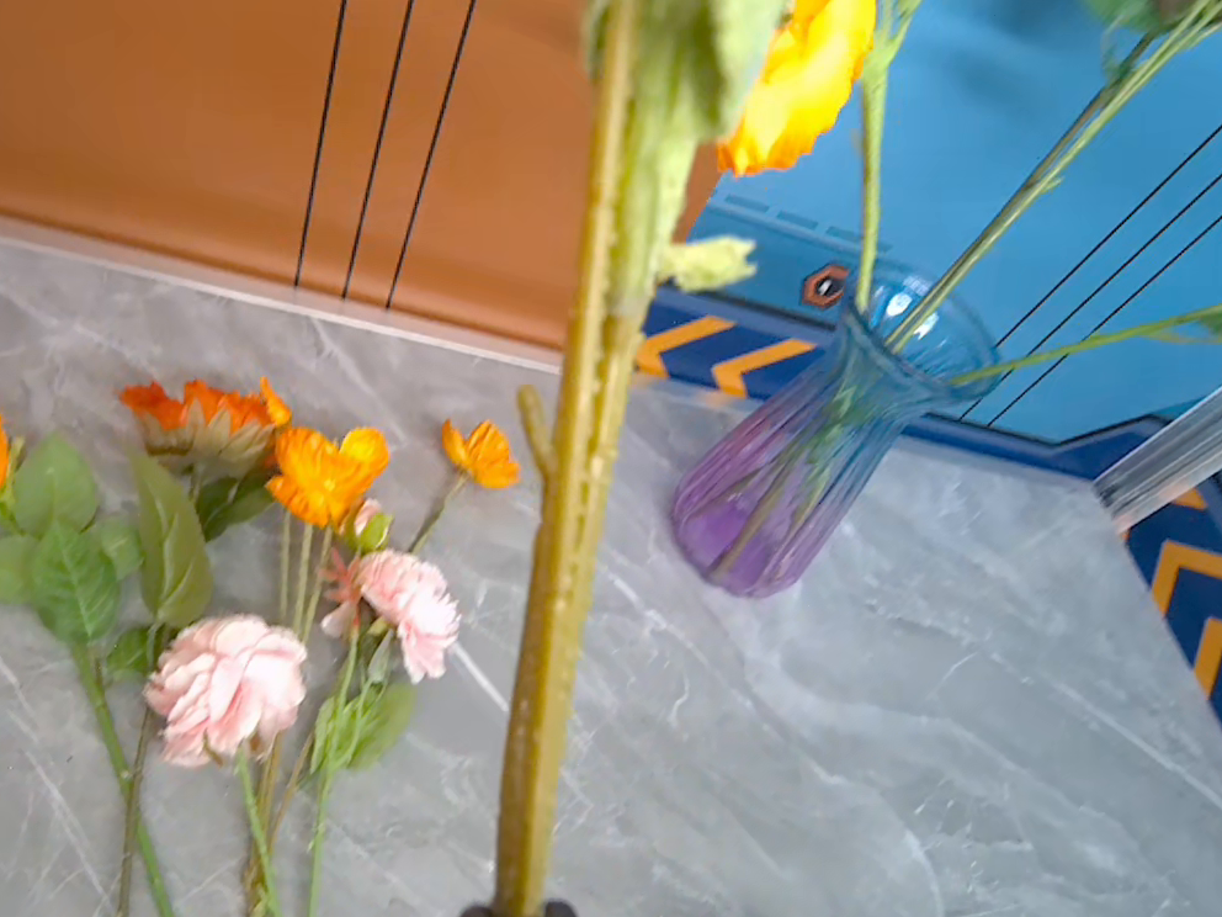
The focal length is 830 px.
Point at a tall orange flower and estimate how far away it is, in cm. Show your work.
Location: (322, 480)
Opposite edges: (276, 475), (376, 479)
Apparent size = √((376 - 276)² + (479 - 475)²) = 100 px
Real size ≈ 5.7 cm
Depth = focal length · real size / apparent size = 830 · 5.7 / 100 = 47.3 cm
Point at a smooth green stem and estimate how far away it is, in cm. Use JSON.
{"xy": [84, 660], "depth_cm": 42.8}
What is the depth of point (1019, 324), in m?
0.725
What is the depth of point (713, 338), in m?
0.718
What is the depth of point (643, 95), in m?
0.066
